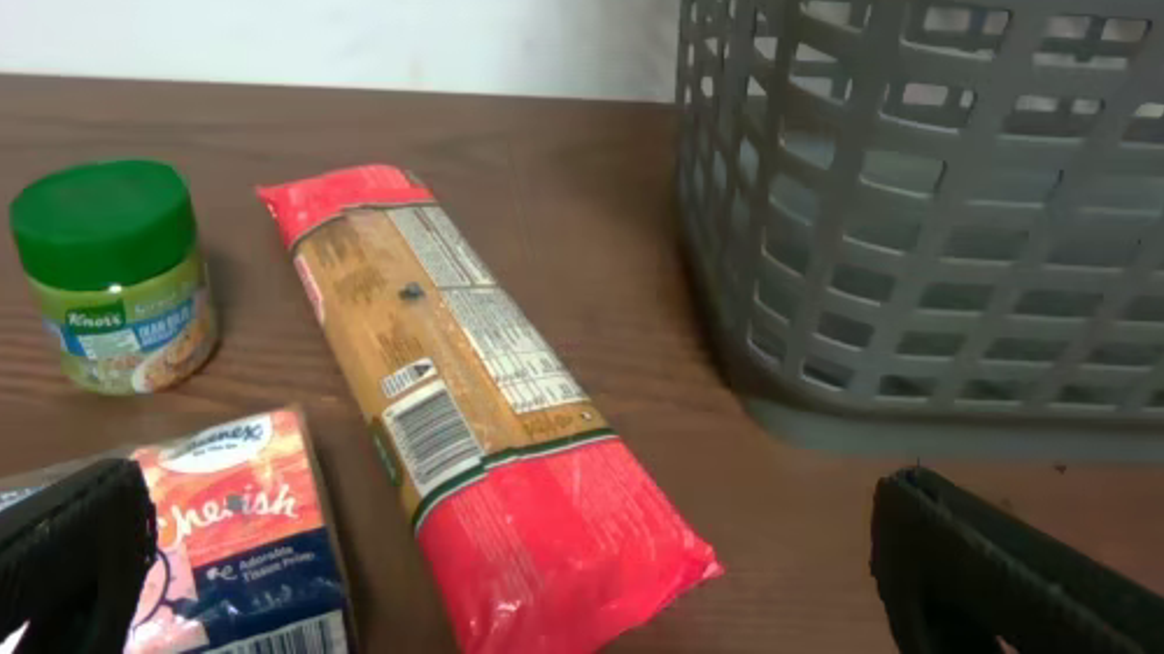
1. What's the camera depth reading for the long multicoloured tissue pack seen at [245, 583]? Tell me briefly.
About 202mm from the camera.
2. What's the physical length of the container seen at [101, 215]? Tell me briefly.
Best guess, 99mm.
3. Say which is nearer to the lens: the container seen at [101, 215] or the red pasta packet seen at [562, 548]. Tell me briefly.
That's the red pasta packet.
